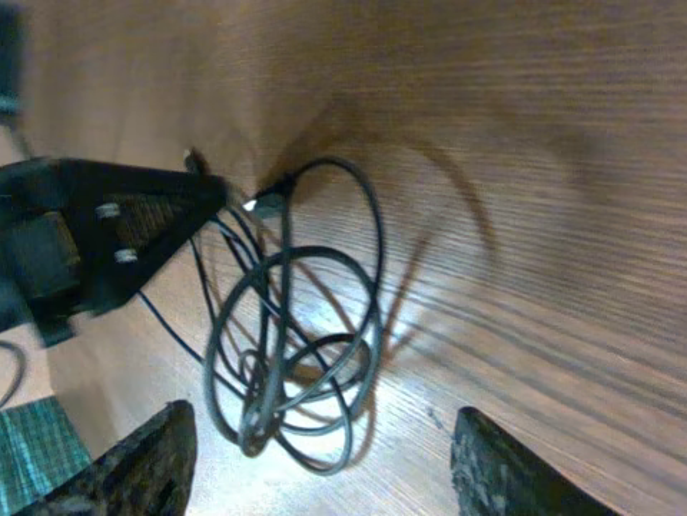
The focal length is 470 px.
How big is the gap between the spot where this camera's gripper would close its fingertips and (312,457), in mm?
173

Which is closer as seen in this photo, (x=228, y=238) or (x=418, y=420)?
(x=418, y=420)

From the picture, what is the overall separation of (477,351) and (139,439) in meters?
0.124

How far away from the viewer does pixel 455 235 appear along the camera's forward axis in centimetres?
16.8

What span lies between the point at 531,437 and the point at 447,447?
0.037m

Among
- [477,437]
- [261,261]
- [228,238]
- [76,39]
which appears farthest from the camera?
[76,39]

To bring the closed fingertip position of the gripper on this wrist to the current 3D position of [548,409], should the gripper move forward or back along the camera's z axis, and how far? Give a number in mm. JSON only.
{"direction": "forward", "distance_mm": 57}

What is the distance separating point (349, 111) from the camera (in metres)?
0.196

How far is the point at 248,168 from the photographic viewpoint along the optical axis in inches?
10.11

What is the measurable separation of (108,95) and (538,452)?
42.5cm

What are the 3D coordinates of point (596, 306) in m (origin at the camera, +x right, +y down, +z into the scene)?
(0.073, 0.014, 0.137)

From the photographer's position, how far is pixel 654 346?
0.418 feet

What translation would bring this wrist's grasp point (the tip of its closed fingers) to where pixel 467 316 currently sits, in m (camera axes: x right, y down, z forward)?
(0.048, -0.014, 0.074)

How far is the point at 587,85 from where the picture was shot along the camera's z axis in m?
0.130

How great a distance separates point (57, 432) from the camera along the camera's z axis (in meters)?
0.779

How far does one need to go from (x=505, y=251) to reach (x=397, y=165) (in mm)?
55

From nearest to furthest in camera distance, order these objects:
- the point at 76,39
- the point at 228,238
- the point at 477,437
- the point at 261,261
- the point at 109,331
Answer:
1. the point at 477,437
2. the point at 261,261
3. the point at 228,238
4. the point at 76,39
5. the point at 109,331

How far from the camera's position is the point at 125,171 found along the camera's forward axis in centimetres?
20.2

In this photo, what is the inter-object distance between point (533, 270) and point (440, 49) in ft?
0.268

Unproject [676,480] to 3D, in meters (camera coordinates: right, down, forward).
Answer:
(0.090, 0.061, 0.128)

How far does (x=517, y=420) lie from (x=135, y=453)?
132mm

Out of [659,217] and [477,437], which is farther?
[659,217]

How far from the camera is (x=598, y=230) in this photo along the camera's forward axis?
13.3 centimetres

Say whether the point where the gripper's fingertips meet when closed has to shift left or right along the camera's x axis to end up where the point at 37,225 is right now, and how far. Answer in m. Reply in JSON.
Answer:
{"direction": "left", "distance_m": 0.108}

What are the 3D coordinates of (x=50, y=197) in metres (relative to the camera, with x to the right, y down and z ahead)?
(-0.112, -0.023, 0.173)

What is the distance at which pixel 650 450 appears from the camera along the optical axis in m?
0.132

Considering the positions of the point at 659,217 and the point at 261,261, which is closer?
the point at 659,217
